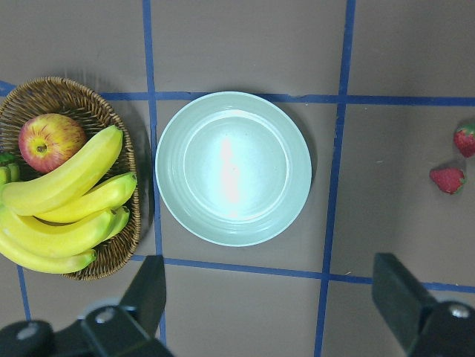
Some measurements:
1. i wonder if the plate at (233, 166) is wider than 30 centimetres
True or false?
false
